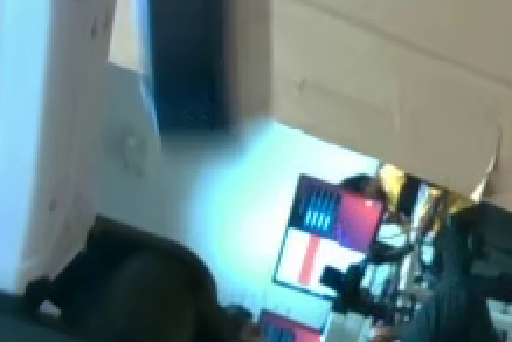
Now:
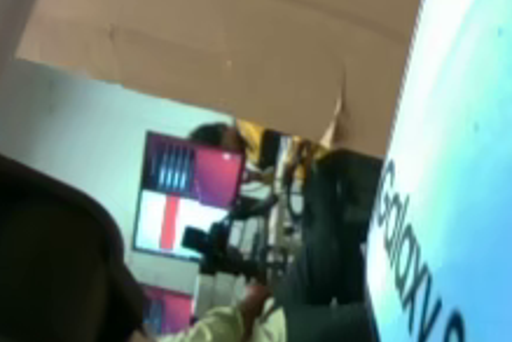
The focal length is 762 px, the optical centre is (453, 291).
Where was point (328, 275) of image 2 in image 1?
[453, 324]
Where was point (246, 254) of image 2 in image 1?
[377, 296]
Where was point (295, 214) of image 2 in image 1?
[425, 264]
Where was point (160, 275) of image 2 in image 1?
[293, 309]
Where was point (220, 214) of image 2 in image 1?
[358, 256]
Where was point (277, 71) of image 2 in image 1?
[439, 129]
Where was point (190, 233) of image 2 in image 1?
[328, 271]
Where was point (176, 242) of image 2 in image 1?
[313, 279]
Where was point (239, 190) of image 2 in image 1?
[377, 236]
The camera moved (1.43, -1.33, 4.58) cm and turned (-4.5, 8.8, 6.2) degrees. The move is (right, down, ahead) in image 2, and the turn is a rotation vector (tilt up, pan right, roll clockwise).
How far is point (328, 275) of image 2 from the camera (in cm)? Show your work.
Same point in image 1: (453, 324)
Lens distortion: small
Without the rotation = (453, 324) rotated by (4.5, -8.8, -6.2) degrees = (336, 270)
Disparity in x = 336 - 328 = 8 px, too small to triangulate
Depth ≈ 231.5 cm
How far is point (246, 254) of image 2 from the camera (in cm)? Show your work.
Same point in image 1: (377, 296)
Lens distortion: small
Without the rotation = (377, 296) rotated by (4.5, -8.8, -6.2) degrees = (254, 250)
Disparity in x = 254 - 246 = 8 px, too small to triangulate
Depth ≈ 260.3 cm
